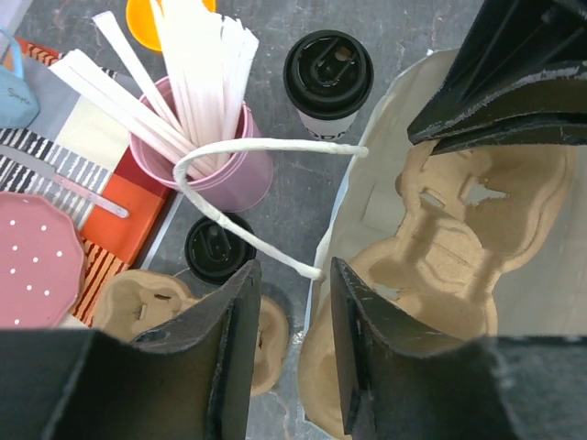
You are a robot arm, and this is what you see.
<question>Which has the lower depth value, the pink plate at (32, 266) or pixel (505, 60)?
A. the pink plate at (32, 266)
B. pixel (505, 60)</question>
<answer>B</answer>
